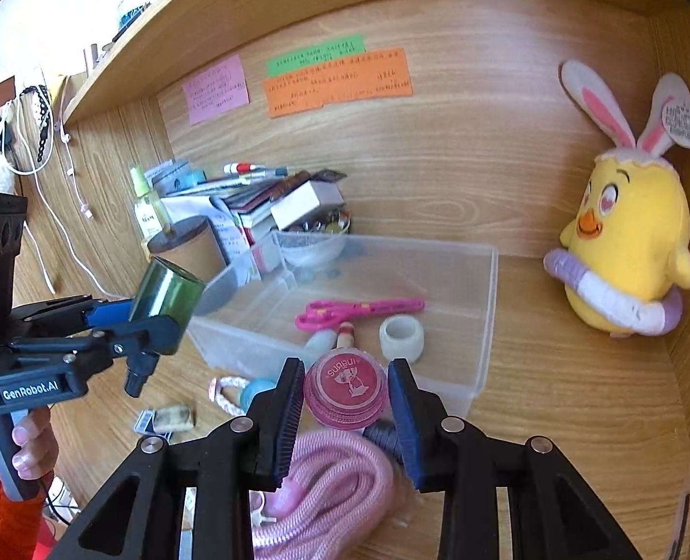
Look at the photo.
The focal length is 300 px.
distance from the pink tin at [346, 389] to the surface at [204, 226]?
roughly 31.6 centimeters
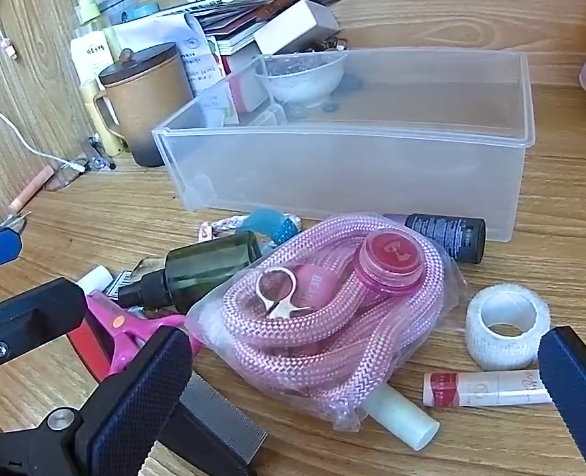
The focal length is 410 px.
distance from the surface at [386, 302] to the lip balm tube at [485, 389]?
roughly 6.0 centimeters
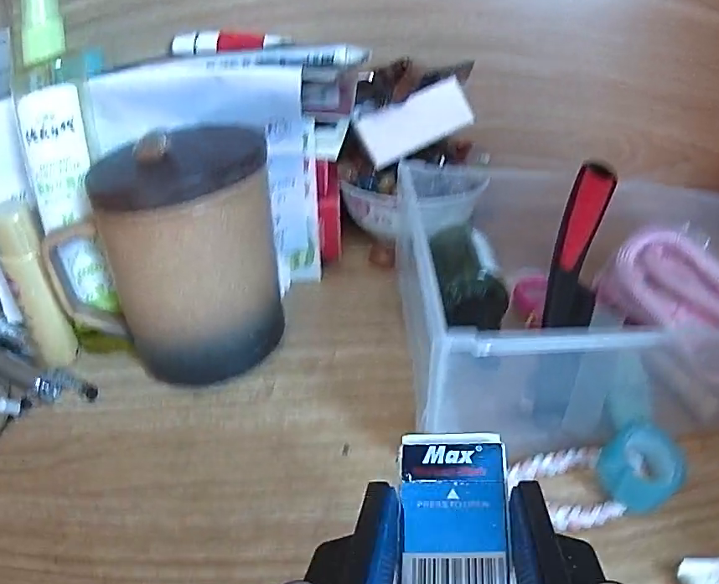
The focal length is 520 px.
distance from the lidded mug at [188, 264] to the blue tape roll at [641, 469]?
roughly 22.1 centimeters
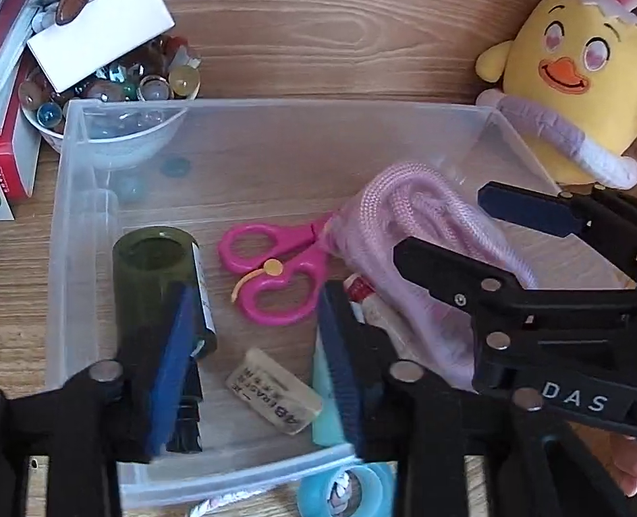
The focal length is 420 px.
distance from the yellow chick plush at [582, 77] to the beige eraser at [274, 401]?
roughly 32.0 centimeters
